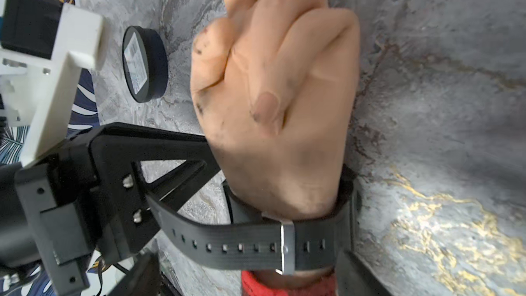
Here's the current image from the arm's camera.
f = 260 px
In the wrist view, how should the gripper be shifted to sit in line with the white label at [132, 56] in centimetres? left 13.6 centimetres; up 1.4 centimetres
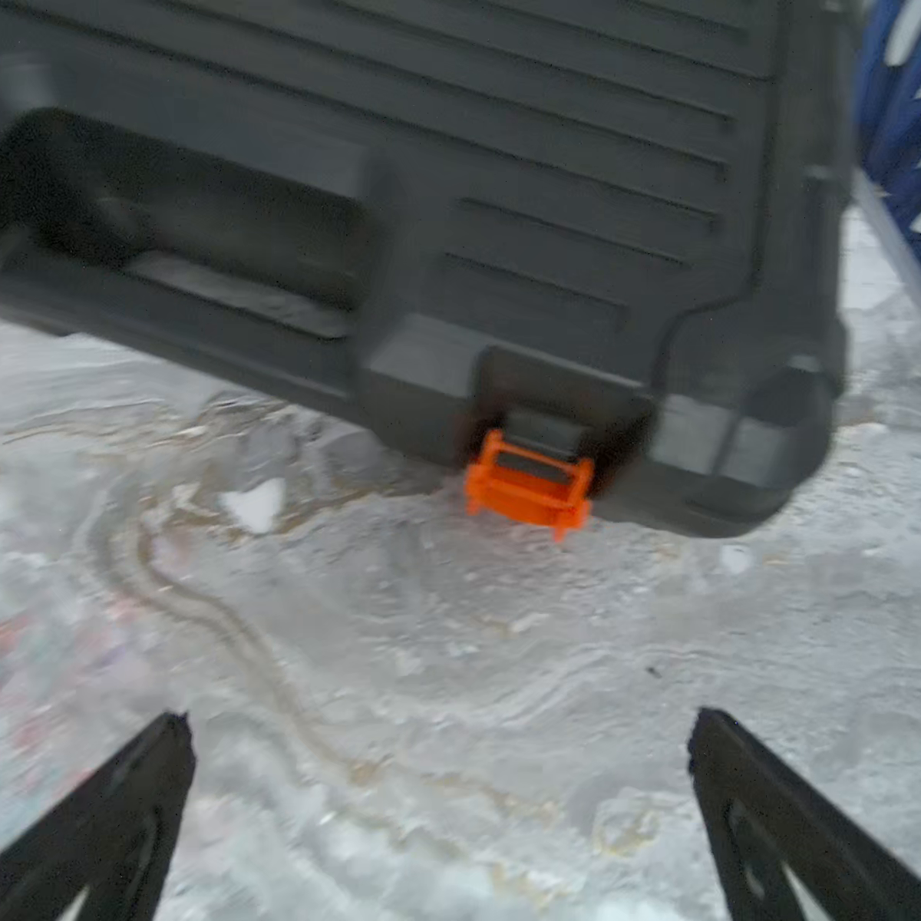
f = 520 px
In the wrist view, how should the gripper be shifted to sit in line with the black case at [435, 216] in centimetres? left 0.4 centimetres; up 7.9 centimetres
